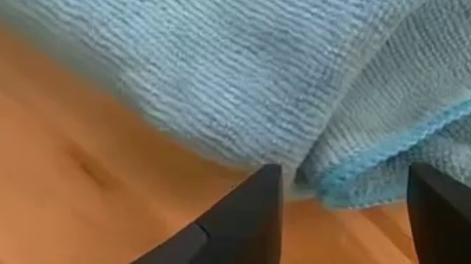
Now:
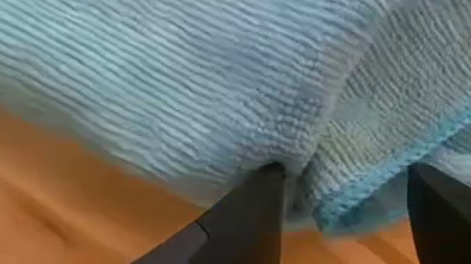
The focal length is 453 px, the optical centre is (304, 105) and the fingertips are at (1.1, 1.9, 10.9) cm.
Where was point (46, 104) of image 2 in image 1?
[94, 59]
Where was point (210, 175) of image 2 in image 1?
[232, 141]
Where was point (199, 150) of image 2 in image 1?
[226, 117]
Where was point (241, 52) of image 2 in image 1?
[273, 34]
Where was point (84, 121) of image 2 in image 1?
[125, 78]
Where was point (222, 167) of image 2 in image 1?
[244, 135]
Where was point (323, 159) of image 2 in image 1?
[327, 136]
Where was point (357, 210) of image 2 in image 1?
[355, 183]
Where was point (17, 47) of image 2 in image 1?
[76, 7]
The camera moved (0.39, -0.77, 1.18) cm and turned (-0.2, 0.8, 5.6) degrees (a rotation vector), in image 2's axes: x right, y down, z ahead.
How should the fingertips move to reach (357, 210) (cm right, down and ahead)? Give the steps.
Same point in image 1: (355, 183)
Lens distortion: small
With the camera's turn undone = (355, 183) rotated by (0.2, -0.8, -5.6) degrees = (356, 176)
Parallax in y = 176 - 210 = -34 px
Pixels from centre = 176 - 105 = 71 px
Depth = (focal length * move down - pixels from centre * move ahead) / parallax = (453 * (-0.77) - 71 * 1.18) / (-34) = (-348.81 - 83.78) / (-34) = -432.59 / (-34) = 12.7 cm
Right of the camera = (x - centre x) * depth / focal length = (357 - 304) * 12.7 / 453 = 1.5 cm
Down from the camera = (y - centre y) * depth / focal length = (210 - 105) * 12.7 / 453 = 2.9 cm
Offset = (right, down, depth) - fingertips = (1.5, 2.9, 12.7) - (1.1, 1.9, 10.9) = (0.4, 1.0, 1.8) cm
Between the fingers? maybe
